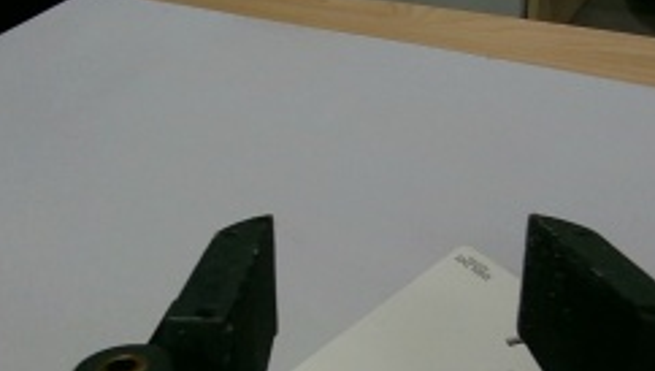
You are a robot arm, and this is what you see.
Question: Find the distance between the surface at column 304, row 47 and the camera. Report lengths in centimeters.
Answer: around 40.7 centimeters

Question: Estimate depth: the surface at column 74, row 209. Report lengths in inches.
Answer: around 12.1 inches

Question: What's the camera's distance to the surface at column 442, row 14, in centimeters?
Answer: around 46.0 centimeters

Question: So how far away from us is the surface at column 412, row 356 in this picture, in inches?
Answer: around 7.0 inches

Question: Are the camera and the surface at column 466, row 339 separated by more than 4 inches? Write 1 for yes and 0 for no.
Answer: 1

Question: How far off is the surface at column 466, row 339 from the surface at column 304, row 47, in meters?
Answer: around 0.275 meters

